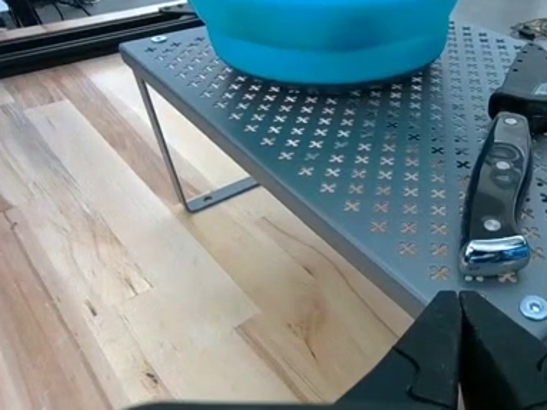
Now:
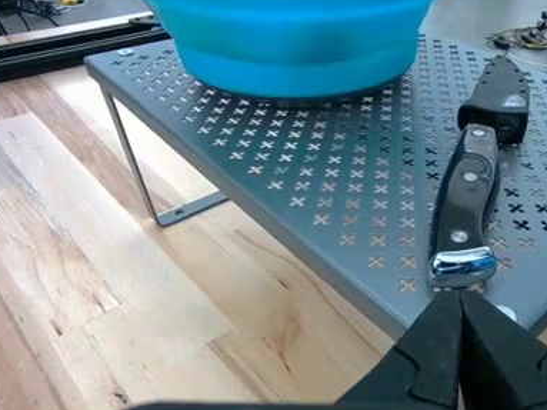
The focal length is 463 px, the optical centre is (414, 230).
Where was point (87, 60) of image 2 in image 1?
[122, 47]
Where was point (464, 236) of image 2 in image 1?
[497, 224]
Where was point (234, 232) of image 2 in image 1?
[261, 219]
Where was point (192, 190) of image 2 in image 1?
[220, 177]
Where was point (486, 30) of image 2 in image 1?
[511, 20]
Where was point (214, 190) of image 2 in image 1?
[243, 177]
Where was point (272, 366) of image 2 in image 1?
[297, 351]
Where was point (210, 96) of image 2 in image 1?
[241, 82]
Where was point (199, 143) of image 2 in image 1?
[230, 129]
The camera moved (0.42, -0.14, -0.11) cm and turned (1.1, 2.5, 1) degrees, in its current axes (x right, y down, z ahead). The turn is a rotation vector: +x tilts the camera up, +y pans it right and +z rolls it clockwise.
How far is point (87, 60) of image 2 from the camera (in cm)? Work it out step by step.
Same point in image 1: (122, 47)
Lens distortion: small
With the camera's turn undone = (122, 47) rotated by (-1.1, -2.5, -1) degrees = (92, 57)
Shift in x = 92 - 87 = 5 px, too small to triangulate
Depth ~ 28.6 cm
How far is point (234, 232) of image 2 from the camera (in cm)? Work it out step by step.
Same point in image 1: (261, 219)
Lens distortion: small
With the camera's turn undone = (261, 219) rotated by (-1.1, -2.5, -1) degrees = (238, 231)
Shift in x = 238 - 234 = 4 px, too small to triangulate
Depth ~ 37.9 cm
